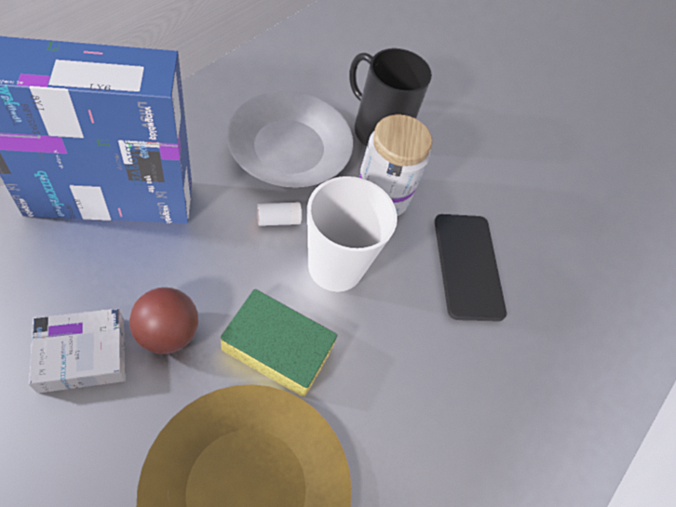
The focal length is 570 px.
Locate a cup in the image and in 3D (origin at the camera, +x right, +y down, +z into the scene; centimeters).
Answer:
(346, 225), at (1.0, -3.2, 65.3)

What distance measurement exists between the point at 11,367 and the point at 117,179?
0.214 m

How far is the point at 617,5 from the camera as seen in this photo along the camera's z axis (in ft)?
3.403

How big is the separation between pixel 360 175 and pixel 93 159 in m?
0.298

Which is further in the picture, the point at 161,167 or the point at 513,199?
the point at 513,199

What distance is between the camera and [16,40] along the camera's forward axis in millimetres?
505

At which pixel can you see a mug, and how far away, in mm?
(383, 97), 695 mm

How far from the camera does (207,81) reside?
79.1cm

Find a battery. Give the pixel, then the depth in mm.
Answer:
(278,213), 667 mm

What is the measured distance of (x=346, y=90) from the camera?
82.3 cm

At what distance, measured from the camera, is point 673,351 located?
68.2 centimetres

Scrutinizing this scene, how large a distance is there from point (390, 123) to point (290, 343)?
0.879 ft

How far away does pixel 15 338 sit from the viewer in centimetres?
57.0

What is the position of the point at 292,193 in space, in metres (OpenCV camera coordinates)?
(-0.057, -0.075, 0.714)

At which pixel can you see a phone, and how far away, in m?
(469, 268), 0.688 m

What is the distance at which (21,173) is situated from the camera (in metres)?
0.576

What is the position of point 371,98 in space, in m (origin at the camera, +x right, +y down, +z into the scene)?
(0.042, -0.193, 0.709)

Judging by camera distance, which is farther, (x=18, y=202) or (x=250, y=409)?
(x=18, y=202)

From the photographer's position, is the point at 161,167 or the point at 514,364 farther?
the point at 514,364

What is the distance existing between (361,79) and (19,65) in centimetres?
47.6

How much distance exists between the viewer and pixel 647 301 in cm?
71.3
